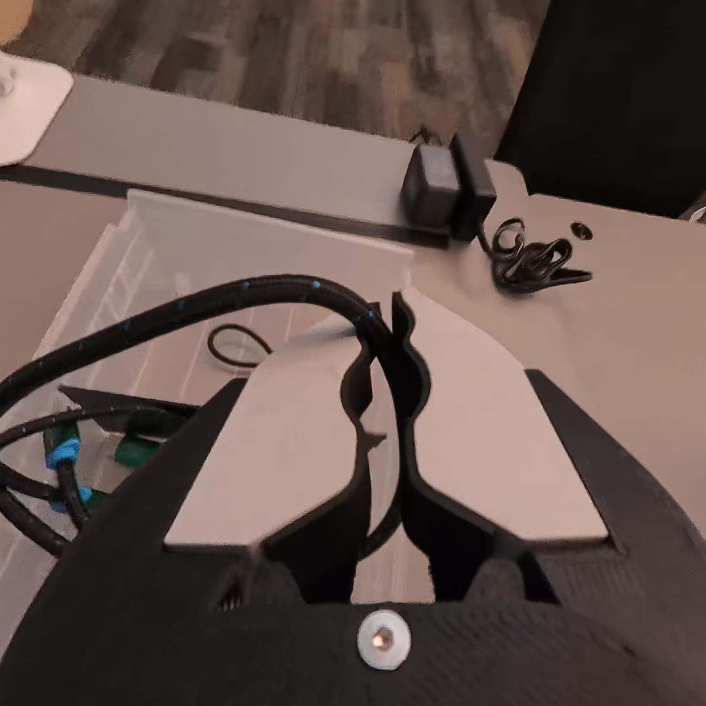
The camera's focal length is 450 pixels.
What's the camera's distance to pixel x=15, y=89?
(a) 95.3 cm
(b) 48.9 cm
b
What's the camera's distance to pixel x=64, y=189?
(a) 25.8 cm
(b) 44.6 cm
b
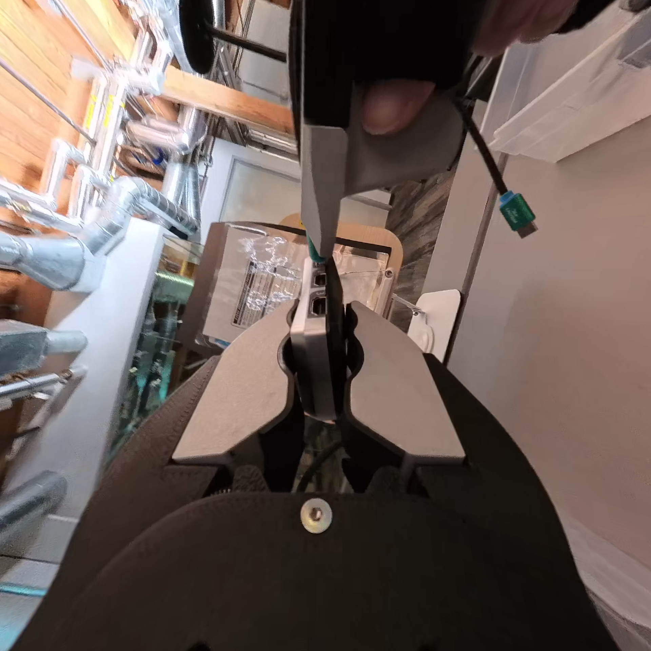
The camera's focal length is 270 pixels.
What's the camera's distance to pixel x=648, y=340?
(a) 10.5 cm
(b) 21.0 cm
b
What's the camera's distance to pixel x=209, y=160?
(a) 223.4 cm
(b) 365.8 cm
b
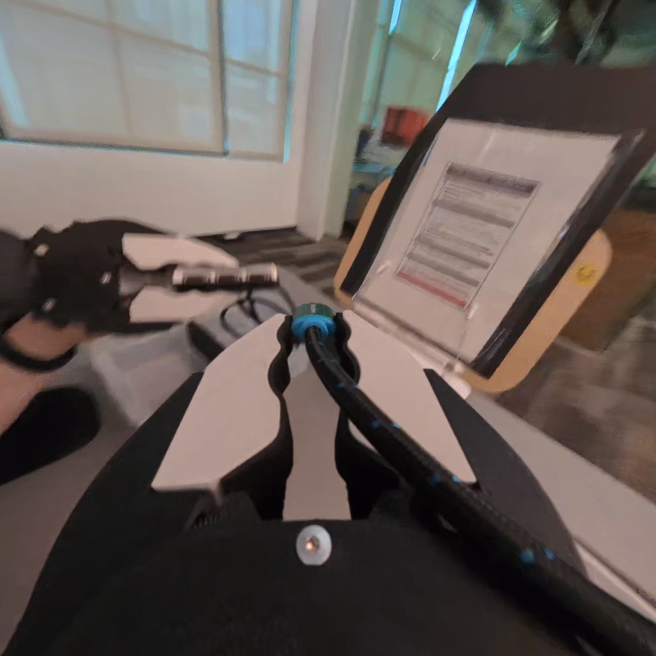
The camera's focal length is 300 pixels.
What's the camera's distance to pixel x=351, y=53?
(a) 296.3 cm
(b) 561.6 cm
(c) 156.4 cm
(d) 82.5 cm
a
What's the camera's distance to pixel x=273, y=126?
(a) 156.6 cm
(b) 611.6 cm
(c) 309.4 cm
c
